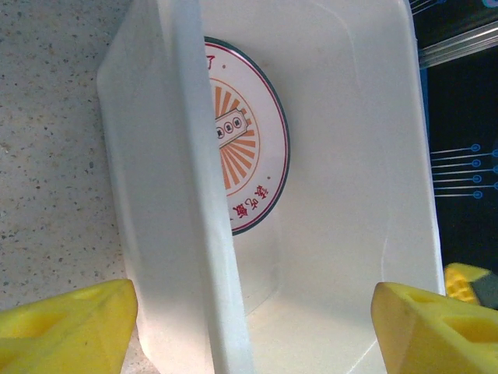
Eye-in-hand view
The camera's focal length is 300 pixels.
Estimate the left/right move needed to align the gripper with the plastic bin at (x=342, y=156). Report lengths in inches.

3.5 inches to the right.

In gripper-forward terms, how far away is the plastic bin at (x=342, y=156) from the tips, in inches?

About 8.6 inches.

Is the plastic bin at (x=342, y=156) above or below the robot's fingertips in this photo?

Above.

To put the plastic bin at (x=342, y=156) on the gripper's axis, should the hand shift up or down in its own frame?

Down.

